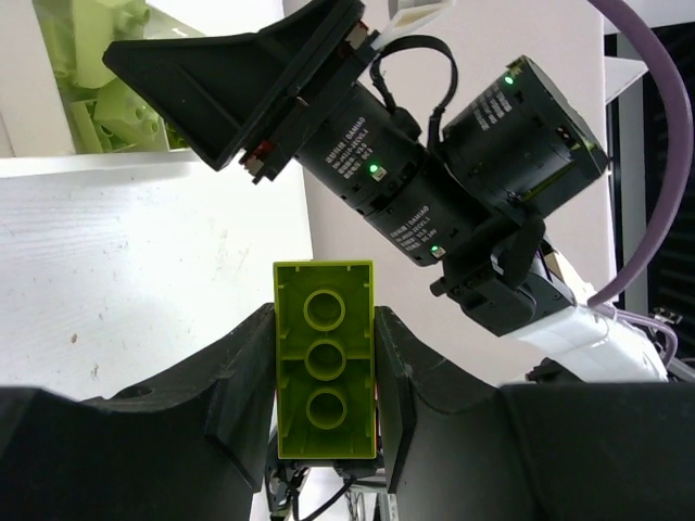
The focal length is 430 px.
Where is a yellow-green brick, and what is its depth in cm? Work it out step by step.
Pixel: (324, 299)
Endpoints: (323, 261), (327, 458)
Apparent span = √((327 − 323)² + (458 − 261)²) = 197 px
Physical span ≈ 6.4 cm
Depth = focal length × physical span ÷ apparent span = 430 × 6.4 ÷ 197 = 14.0 cm
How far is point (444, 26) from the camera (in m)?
0.745
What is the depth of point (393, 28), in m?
0.199
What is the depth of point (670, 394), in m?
0.034
